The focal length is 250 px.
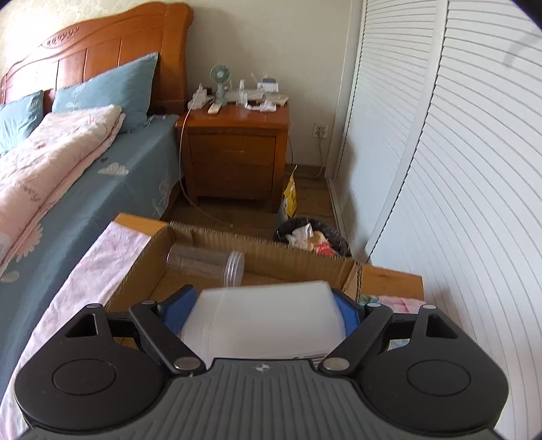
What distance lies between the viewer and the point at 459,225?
0.357 m

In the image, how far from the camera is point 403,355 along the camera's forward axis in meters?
0.055

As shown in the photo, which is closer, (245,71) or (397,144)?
(397,144)

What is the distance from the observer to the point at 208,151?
3.427ft

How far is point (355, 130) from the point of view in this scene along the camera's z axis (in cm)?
108.3

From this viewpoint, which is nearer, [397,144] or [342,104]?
[397,144]

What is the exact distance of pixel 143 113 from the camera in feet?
3.093

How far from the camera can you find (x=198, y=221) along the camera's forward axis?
119.1 centimetres

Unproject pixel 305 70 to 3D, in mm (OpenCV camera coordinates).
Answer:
(216, -828, 1090)

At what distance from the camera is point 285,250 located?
295 mm

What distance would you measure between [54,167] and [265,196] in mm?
924

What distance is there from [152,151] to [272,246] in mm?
761

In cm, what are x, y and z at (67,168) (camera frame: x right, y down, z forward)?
(-66.4, -21.7, 64.8)

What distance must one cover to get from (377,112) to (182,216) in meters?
0.984

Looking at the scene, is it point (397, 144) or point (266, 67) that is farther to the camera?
point (266, 67)

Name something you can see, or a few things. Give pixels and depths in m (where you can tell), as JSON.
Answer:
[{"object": "waste bin", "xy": [312, 237], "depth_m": 0.824}, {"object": "white plastic container", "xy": [268, 322]}, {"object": "nightstand", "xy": [237, 152], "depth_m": 1.043}]

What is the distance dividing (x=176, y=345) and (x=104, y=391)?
0.027m

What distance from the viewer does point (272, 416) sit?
0.040m
